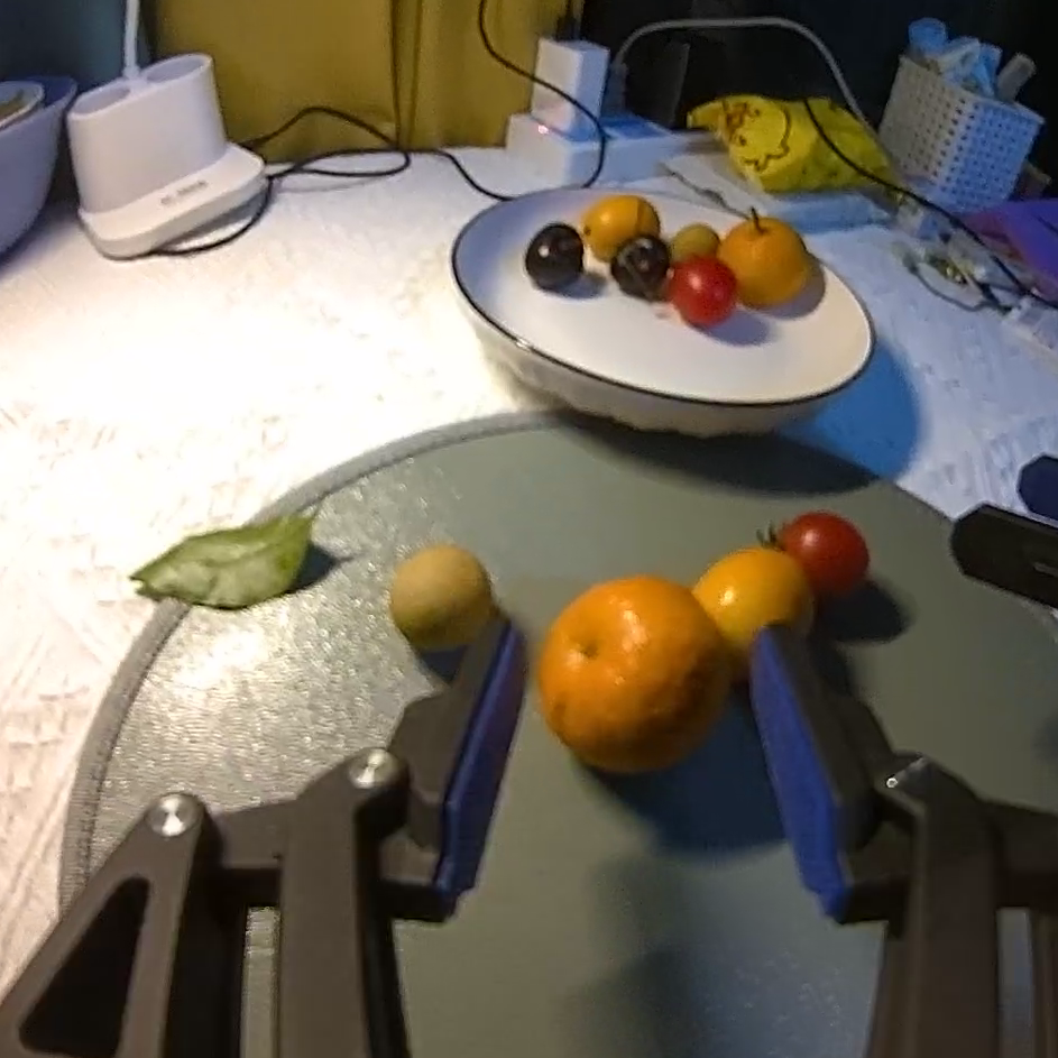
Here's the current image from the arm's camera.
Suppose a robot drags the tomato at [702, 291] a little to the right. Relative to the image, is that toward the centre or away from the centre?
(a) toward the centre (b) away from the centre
b
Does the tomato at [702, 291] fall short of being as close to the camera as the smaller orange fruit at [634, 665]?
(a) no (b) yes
b
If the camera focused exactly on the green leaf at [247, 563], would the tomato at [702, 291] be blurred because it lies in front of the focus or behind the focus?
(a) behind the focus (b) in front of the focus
a
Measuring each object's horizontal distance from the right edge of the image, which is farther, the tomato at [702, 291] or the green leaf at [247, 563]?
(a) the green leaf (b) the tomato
a
